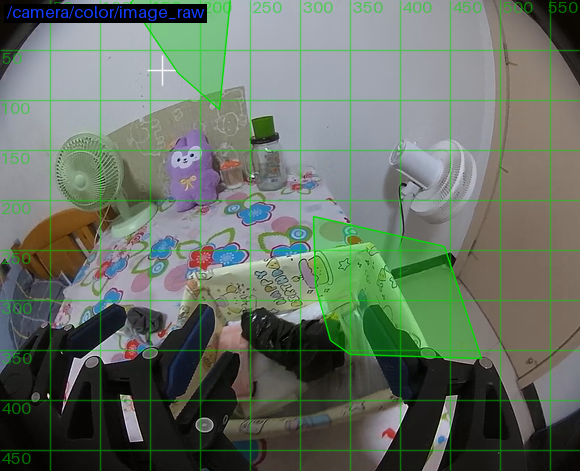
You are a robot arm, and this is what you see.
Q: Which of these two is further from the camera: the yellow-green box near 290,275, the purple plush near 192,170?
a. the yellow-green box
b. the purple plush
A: b
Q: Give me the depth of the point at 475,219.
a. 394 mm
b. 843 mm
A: b
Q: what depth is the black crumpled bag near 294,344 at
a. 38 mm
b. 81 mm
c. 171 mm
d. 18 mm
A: c
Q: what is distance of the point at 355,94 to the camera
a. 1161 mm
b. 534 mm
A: b
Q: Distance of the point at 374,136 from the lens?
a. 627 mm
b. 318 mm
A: a
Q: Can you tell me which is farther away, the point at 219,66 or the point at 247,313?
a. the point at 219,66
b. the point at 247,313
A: a
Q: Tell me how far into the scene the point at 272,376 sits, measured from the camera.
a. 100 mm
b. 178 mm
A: b
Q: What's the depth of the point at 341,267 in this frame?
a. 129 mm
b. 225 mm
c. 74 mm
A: b
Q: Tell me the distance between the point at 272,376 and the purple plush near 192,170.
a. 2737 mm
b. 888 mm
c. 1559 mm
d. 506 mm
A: d
